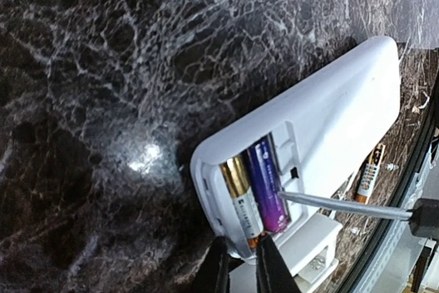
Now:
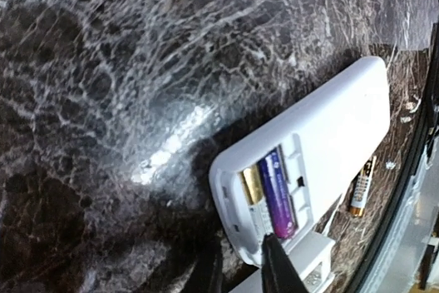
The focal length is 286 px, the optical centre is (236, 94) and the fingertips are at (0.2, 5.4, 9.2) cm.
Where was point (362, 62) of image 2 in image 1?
[374, 41]
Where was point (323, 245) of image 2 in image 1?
[330, 228]
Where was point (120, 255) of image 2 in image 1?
[125, 220]
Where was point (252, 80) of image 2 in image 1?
[272, 50]
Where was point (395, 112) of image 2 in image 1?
[405, 105]
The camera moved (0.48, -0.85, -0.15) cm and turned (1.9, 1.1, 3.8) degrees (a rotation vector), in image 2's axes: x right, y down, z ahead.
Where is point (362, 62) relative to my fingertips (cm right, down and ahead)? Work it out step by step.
In image 1: (374, 41)
Lens distortion: too large to triangulate
Depth ≈ 14.7 cm
Right of the camera ≈ 7.0 cm
Down from the camera ≈ -1.8 cm
Offset = (right, down, depth) − fingertips = (7.0, -1.8, 14.7) − (0.2, 5.4, 9.2) = (6.8, -7.2, 5.5) cm
Would the fingertips close on that exact spot? no
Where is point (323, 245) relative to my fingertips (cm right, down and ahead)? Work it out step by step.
In image 1: (330, 228)
Lens distortion: too large to triangulate
Depth ≈ 12.1 cm
Right of the camera ≈ 4.2 cm
Down from the camera ≈ 7.3 cm
Offset = (right, down, depth) − fingertips = (4.2, 7.3, 12.1) − (0.2, 5.4, 9.2) = (4.0, 1.9, 2.9) cm
Would the fingertips close on that exact spot? no
